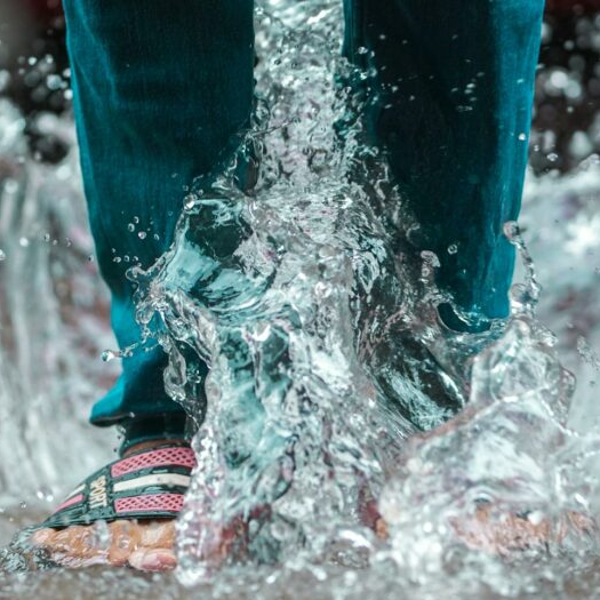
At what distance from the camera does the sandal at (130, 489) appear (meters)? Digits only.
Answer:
1.45
